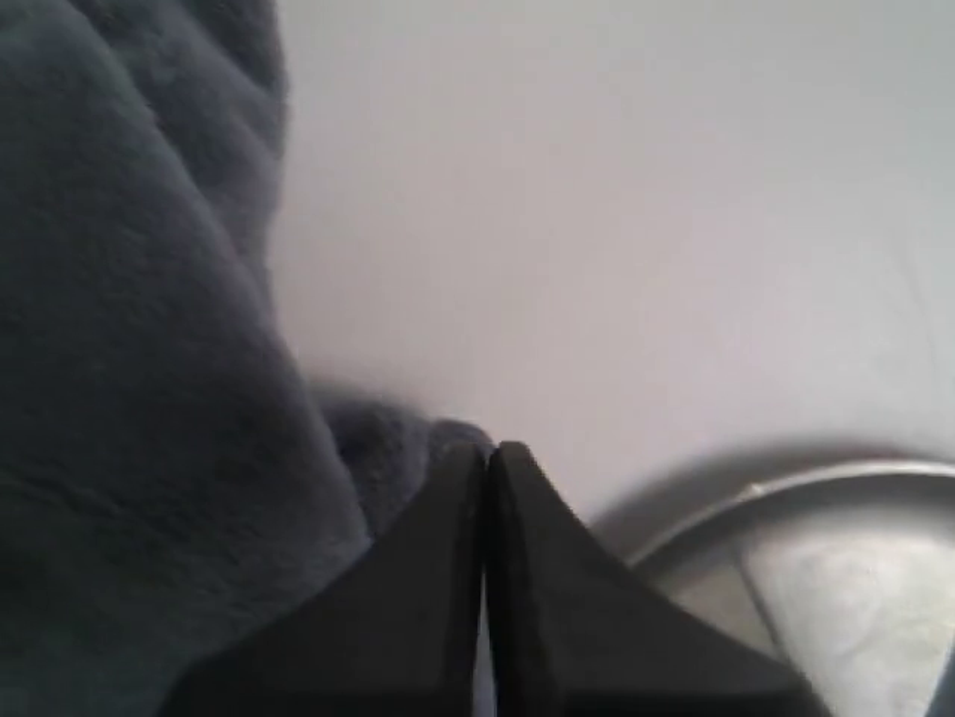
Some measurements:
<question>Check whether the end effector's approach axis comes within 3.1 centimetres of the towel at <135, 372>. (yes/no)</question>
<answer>No</answer>
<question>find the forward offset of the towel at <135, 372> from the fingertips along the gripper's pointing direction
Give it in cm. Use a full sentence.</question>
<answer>To be level with the towel at <135, 372>, the gripper must still advance 3.1 centimetres.</answer>
